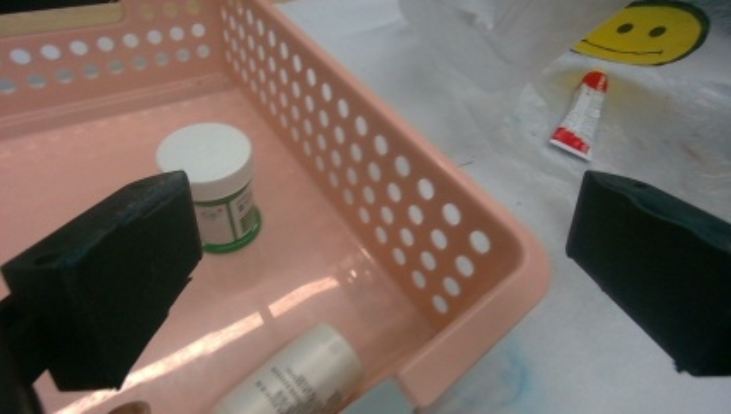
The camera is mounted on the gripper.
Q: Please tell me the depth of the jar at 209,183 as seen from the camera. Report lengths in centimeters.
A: ~15.7 cm
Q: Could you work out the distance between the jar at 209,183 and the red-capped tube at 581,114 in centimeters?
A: ~29.4 cm
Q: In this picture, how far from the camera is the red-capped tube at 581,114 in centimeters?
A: ~30.7 cm
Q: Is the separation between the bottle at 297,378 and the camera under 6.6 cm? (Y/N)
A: N
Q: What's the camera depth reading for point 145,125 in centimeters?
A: ~25.1 cm
